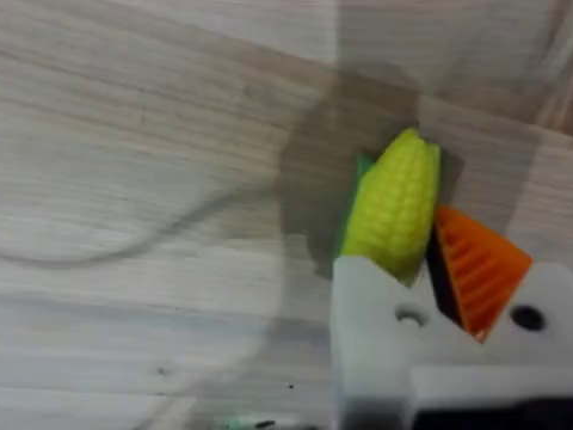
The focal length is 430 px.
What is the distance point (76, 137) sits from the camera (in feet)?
0.514

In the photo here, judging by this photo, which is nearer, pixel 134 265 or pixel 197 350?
pixel 134 265

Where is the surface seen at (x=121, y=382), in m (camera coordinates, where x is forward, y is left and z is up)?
(0.233, 0.086, -0.088)

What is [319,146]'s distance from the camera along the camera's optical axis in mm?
163

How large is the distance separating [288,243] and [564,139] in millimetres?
119

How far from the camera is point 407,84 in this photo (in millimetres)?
151

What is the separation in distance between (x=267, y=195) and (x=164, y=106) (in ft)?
0.164

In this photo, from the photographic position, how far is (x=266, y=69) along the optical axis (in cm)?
14.7

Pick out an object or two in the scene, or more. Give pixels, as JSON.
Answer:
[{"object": "bare white holder", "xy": [379, 323]}, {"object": "vegetable", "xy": [394, 209]}]

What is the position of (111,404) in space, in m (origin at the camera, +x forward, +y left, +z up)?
(0.244, 0.095, -0.104)

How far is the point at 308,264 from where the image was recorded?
0.195 meters

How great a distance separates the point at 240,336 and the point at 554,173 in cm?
16.2

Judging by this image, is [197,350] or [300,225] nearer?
[300,225]

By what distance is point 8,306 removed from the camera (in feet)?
0.652

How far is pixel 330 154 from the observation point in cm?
16.5

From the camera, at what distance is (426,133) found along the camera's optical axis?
0.162 meters

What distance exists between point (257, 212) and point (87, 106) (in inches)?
2.77
